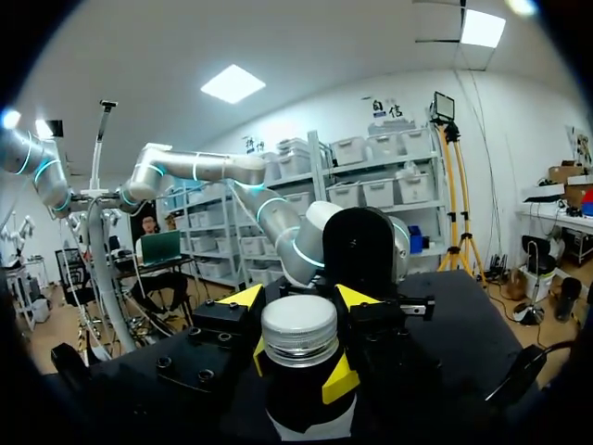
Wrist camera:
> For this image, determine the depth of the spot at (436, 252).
About 1377mm from the camera.
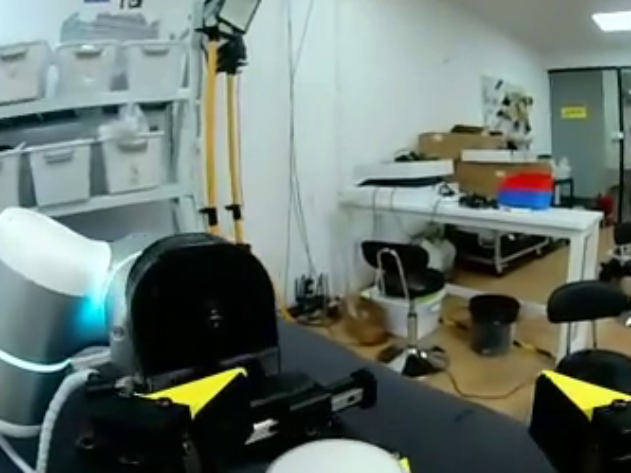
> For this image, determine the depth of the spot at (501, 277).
About 2917mm from the camera.
